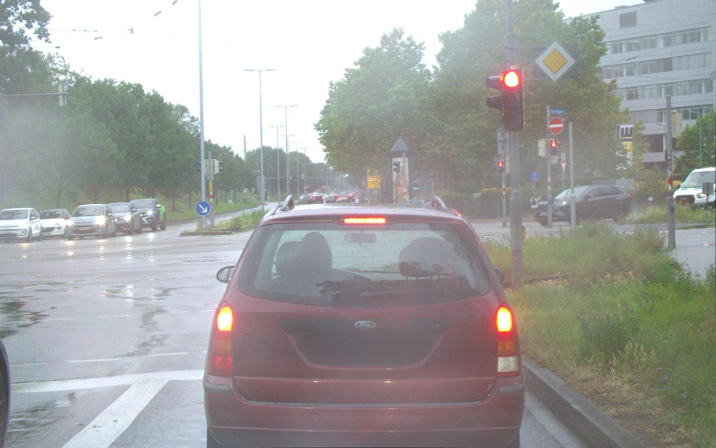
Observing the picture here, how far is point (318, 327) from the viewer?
6.09 metres

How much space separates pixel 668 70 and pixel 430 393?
238 centimetres

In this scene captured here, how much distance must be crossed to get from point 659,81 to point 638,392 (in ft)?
8.74

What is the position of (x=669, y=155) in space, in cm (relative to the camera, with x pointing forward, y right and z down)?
(713, 175, -36)

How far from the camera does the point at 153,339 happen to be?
20.2 feet

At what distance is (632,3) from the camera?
704 cm

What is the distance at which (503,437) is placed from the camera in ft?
19.9

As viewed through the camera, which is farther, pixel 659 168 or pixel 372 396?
pixel 659 168

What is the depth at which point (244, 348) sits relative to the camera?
606 centimetres

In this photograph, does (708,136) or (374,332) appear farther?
(708,136)

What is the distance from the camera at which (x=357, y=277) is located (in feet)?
20.2

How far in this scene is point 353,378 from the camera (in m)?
6.06

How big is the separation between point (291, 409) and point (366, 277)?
721mm

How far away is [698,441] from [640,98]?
76.7 inches

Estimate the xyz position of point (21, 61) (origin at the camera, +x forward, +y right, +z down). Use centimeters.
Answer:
(6592, -1726, -812)

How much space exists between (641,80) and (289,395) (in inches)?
107

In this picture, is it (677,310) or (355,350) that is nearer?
(355,350)

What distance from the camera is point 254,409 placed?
607 centimetres

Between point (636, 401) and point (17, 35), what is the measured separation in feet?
200

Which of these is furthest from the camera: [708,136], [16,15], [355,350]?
[16,15]

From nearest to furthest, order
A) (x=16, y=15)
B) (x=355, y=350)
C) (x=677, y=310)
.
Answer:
1. (x=355, y=350)
2. (x=677, y=310)
3. (x=16, y=15)

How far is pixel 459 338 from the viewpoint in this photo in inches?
240

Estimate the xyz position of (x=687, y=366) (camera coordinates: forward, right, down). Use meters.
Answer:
(9.04, 2.35, 1.03)
